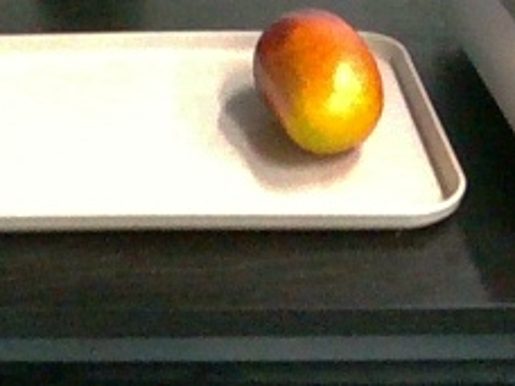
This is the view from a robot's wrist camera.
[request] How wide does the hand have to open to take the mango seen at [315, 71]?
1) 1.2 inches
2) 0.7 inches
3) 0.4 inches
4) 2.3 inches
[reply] 4) 2.3 inches
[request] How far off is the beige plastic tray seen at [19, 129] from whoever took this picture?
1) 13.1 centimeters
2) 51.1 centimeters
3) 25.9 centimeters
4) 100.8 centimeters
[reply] 2) 51.1 centimeters
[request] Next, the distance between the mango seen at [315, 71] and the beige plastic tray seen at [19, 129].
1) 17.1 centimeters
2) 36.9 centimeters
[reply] 1) 17.1 centimeters
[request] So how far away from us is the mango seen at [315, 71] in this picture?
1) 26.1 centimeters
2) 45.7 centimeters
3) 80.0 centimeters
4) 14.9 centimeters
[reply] 2) 45.7 centimeters
